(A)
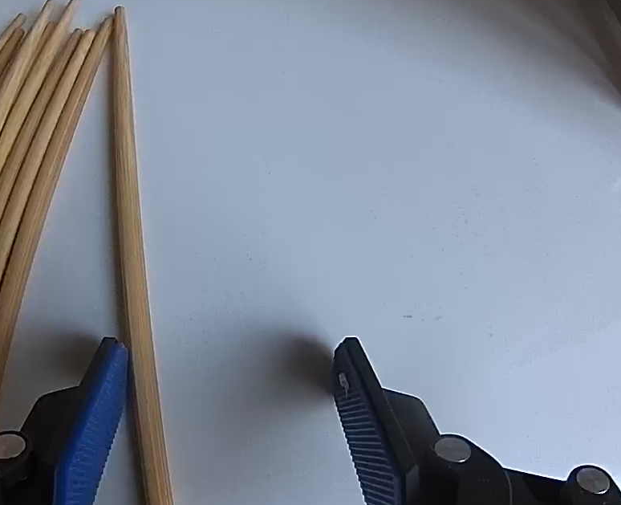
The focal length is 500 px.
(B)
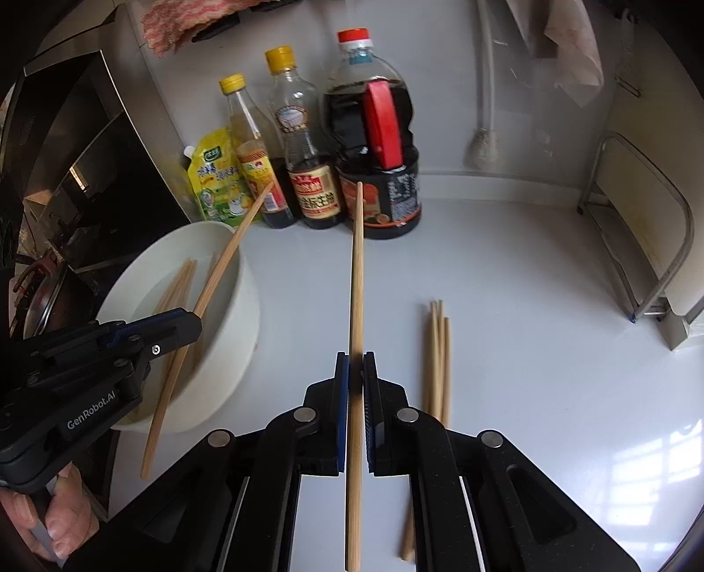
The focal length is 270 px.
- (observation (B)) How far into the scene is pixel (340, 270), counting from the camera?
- About 329 millimetres.
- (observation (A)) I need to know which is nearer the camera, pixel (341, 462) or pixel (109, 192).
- Pixel (341, 462).
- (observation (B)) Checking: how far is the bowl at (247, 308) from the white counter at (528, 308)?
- About 292 millimetres.
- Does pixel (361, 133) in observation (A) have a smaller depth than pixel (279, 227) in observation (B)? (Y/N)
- Y.
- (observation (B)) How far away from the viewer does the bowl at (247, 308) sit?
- About 246 millimetres.
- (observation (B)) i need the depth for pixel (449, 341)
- About 245 millimetres.
